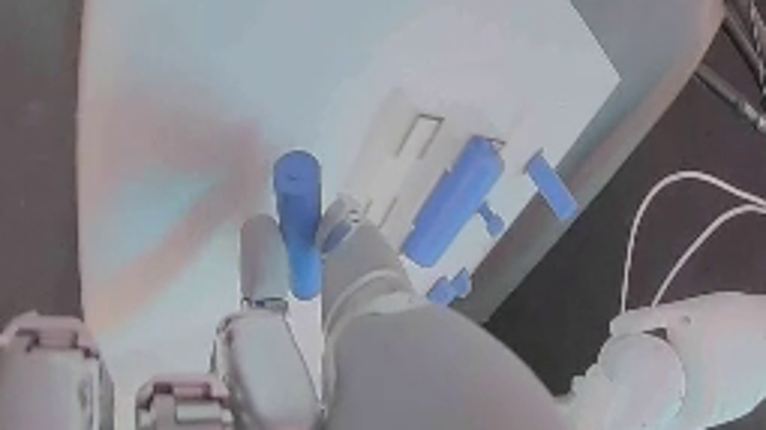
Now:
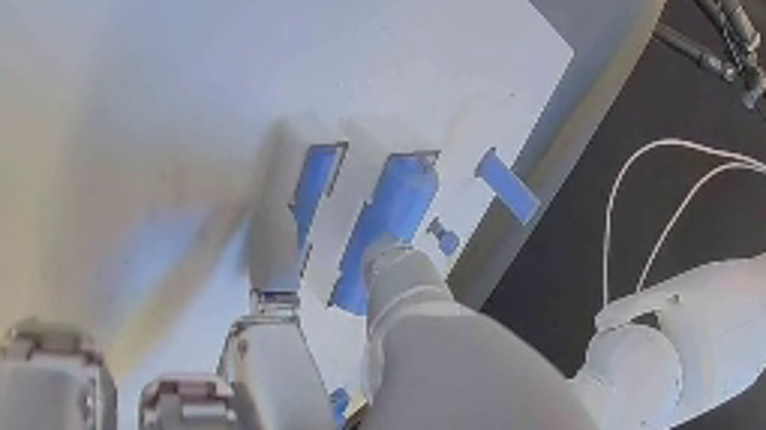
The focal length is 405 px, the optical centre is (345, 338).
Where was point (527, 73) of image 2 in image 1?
[578, 88]
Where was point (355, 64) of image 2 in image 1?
[456, 58]
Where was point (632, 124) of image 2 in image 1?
[665, 153]
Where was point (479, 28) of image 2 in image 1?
[547, 45]
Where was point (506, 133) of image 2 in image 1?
[552, 139]
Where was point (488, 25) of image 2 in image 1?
[554, 44]
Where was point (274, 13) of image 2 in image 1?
[413, 8]
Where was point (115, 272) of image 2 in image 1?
[256, 180]
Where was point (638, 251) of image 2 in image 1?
[658, 269]
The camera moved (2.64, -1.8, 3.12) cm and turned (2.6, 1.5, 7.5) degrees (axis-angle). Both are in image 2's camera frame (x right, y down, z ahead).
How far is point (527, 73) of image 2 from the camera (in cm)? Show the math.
Match in image 1: (578, 88)
Lens distortion: too large to triangulate
Depth ≈ 22.3 cm
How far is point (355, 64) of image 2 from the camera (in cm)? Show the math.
Match in image 1: (456, 58)
Lens distortion: too large to triangulate
Depth ≈ 12.3 cm
